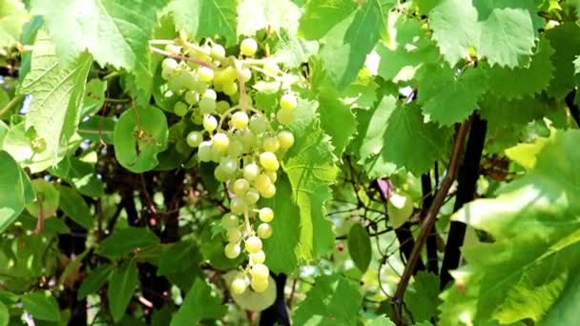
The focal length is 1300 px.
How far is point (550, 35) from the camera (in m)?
1.16
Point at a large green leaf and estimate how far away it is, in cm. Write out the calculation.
Location: (311, 181)
Opposite edges: (305, 101), (315, 255)
Apparent span = √((315 - 305)² + (255 - 101)²) = 154 px
Real span ≈ 12.1 cm
Depth = focal length × real span / apparent span = 1300 × 12.1 / 154 = 102.1 cm
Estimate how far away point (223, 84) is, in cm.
101.2
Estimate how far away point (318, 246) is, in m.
1.02
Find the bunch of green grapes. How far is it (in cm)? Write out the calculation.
Location: (234, 141)
Opposite edges: (211, 42), (266, 288)
Apparent span = √((266 - 211)² + (288 - 42)²) = 252 px
Real span ≈ 19.4 cm
Depth = focal length × real span / apparent span = 1300 × 19.4 / 252 = 100.1 cm
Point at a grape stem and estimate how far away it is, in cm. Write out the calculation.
Location: (182, 57)
Opposite edges: (149, 48), (217, 68)
Apparent span = √((217 - 149)² + (68 - 48)²) = 71 px
Real span ≈ 5.5 cm
Depth = focal length × real span / apparent span = 1300 × 5.5 / 71 = 100.7 cm
